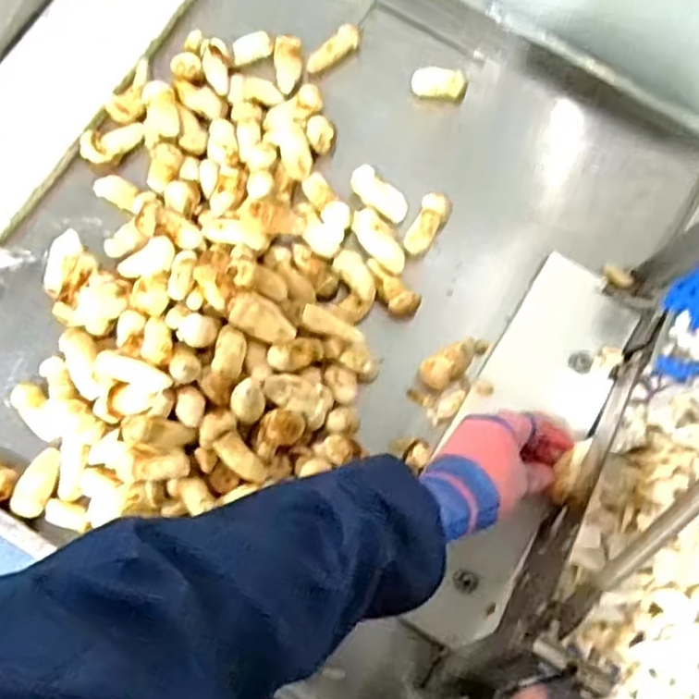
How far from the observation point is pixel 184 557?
0.316 metres

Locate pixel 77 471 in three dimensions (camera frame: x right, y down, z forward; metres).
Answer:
(-0.211, 0.094, 0.525)

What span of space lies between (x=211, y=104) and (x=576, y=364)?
0.386 m

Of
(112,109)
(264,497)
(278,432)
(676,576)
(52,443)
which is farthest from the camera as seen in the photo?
(676,576)

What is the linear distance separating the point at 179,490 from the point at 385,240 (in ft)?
0.860

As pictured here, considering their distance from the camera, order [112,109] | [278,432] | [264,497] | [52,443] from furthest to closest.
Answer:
[112,109] → [52,443] → [278,432] → [264,497]

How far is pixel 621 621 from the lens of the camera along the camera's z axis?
2.340ft

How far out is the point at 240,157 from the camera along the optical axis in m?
0.591

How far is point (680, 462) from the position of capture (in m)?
0.755

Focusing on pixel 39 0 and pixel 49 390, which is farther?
pixel 39 0

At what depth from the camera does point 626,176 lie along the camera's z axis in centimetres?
60.4

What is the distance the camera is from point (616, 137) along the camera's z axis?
61.6 cm

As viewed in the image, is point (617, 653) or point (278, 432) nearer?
point (278, 432)

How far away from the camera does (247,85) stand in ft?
1.970

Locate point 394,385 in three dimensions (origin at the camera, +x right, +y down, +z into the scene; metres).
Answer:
(0.038, 0.030, 0.578)

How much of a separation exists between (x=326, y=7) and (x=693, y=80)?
1.139 feet

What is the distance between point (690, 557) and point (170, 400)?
1.834 ft

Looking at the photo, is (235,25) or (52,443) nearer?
(52,443)

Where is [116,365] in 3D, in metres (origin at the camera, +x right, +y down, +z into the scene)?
(-0.178, 0.012, 0.519)

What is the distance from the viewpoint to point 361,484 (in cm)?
39.1

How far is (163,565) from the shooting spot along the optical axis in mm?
308

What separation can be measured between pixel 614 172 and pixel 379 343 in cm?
26.0

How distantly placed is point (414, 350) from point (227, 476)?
191mm
